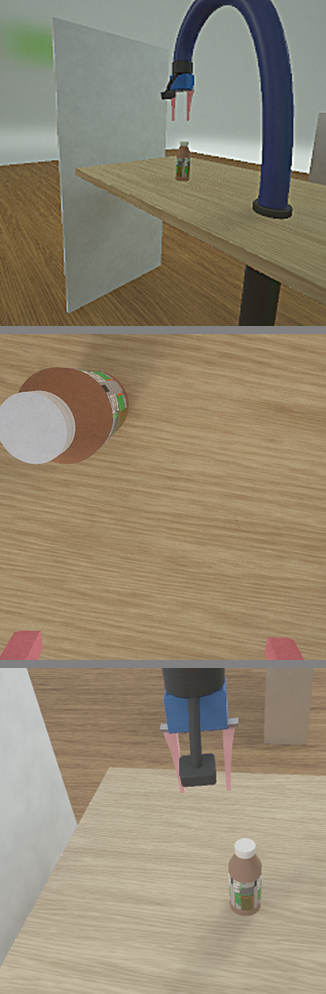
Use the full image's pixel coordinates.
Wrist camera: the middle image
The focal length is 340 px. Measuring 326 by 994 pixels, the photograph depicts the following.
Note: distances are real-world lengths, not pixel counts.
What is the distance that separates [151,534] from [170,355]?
151 millimetres

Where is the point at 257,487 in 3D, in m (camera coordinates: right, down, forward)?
(0.081, -0.008, 0.291)

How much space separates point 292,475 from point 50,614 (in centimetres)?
26.5

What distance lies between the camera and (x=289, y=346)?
254mm

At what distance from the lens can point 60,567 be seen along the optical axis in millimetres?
321

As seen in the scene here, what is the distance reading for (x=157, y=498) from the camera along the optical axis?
296mm

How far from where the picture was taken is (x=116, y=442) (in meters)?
0.28

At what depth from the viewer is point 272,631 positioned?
1.118 feet

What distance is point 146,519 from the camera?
11.91 inches

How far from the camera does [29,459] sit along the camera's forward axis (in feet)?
0.48

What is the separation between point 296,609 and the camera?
0.33 metres

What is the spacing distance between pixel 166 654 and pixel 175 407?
0.25 metres

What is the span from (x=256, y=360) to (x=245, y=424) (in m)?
0.05

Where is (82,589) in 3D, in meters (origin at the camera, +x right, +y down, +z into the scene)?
(-0.078, 0.089, 0.328)
